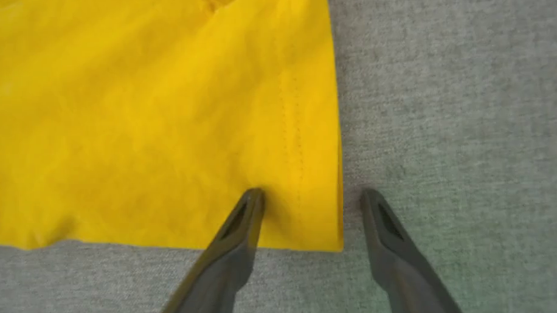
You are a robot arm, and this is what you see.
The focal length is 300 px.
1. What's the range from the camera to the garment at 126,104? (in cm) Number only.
10.9
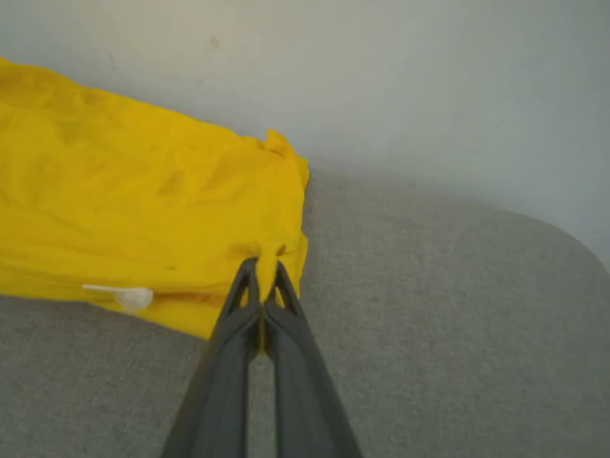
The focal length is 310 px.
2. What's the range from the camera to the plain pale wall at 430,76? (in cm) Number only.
33.4
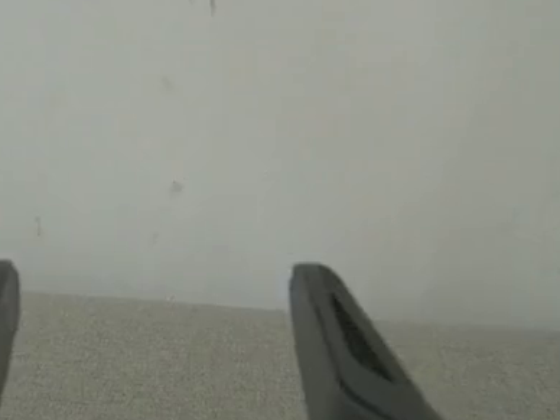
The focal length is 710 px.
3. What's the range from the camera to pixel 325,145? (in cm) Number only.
58.1
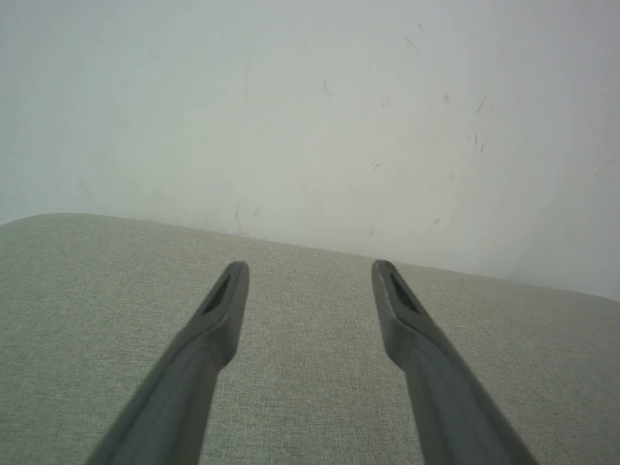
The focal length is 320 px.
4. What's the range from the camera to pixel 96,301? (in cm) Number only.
29.6
